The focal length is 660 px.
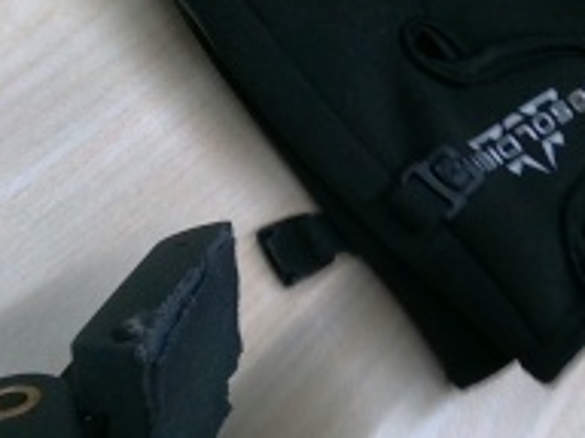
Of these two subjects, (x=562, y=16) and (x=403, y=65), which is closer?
(x=403, y=65)

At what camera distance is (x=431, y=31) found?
0.530 feet

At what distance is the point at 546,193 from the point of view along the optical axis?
15.1cm

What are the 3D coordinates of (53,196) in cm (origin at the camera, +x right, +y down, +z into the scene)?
(-4.5, -0.4, 13.3)

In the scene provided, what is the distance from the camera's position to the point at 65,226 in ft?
0.430

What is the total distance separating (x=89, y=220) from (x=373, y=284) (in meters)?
0.059

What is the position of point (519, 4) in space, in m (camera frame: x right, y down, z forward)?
(0.063, -0.059, 0.177)

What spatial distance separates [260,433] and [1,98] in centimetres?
8.3

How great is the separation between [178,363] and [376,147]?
3.21 inches

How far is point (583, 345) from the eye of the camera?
0.139m

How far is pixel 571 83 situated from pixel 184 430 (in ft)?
0.456

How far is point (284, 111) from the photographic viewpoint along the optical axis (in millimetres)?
146

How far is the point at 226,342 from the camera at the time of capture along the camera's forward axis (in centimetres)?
9.4

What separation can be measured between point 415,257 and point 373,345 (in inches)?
0.82

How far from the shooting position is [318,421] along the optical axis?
0.129 m

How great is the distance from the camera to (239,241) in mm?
140

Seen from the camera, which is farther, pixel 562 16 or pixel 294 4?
pixel 562 16

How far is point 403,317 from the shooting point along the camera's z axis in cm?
14.4

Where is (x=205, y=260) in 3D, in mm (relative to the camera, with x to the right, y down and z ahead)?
(-11, 5, 88)

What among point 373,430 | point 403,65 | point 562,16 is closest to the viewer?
point 373,430

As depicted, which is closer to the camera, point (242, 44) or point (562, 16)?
point (242, 44)

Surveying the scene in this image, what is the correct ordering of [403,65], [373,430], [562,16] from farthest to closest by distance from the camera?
[562,16] → [403,65] → [373,430]

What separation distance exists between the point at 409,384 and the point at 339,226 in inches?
1.46
